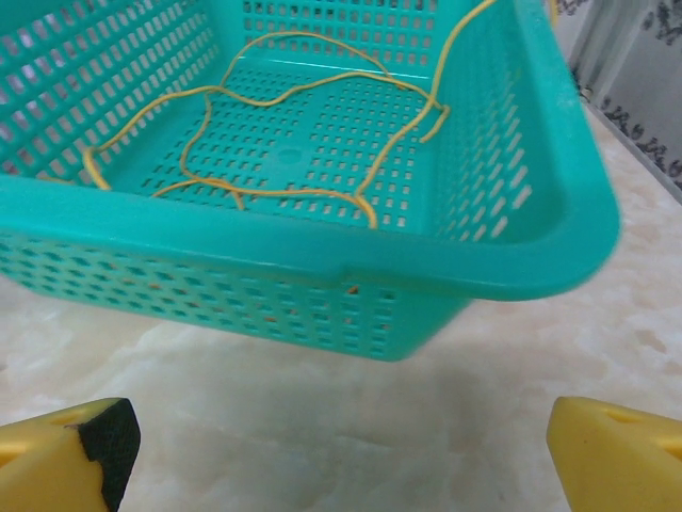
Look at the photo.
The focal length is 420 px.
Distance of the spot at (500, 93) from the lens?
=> 18 centimetres
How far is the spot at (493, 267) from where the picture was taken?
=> 9 centimetres
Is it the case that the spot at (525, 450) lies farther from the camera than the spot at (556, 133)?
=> yes
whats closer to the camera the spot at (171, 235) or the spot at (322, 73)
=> the spot at (171, 235)
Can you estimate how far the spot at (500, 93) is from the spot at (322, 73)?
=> 23 centimetres
